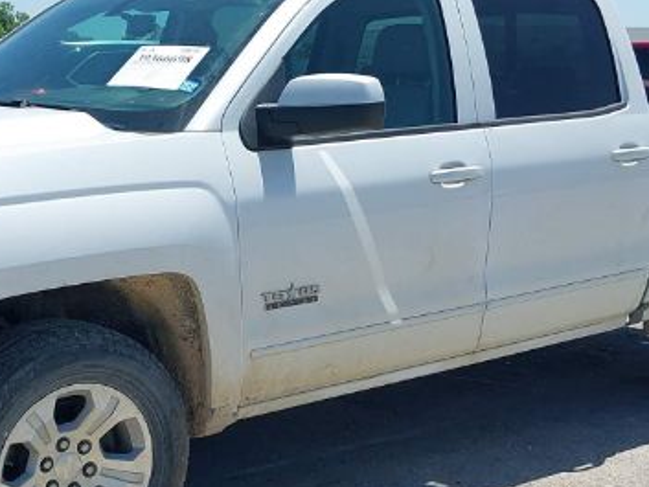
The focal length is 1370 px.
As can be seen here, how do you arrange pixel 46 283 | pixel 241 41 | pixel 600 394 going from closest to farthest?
1. pixel 46 283
2. pixel 241 41
3. pixel 600 394

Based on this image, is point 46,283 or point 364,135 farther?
point 364,135

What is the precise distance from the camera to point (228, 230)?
4.31 metres

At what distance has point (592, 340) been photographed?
8.10 m

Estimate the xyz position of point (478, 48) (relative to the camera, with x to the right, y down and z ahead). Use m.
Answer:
(0.58, -0.74, 5.39)

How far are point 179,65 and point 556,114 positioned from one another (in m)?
1.74

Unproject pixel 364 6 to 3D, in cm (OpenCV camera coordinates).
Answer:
(14, -86, 506)

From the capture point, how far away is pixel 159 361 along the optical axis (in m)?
4.35

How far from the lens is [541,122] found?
553cm

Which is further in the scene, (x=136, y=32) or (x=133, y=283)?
(x=136, y=32)

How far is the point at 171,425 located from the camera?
4228 mm

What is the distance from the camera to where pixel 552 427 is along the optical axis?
6295 mm

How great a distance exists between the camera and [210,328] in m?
4.31

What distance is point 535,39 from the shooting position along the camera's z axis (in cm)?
572

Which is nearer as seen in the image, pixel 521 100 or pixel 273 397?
pixel 273 397

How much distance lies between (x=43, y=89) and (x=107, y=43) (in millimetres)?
297

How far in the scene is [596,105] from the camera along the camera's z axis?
588 centimetres

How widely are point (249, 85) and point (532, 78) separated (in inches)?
61.8

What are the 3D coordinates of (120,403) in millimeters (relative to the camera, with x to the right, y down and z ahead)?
(-615, 482, 4093)

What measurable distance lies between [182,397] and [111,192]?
775 millimetres

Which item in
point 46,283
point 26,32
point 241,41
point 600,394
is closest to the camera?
point 46,283

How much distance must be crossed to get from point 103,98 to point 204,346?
3.11 ft

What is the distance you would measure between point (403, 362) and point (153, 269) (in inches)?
52.2
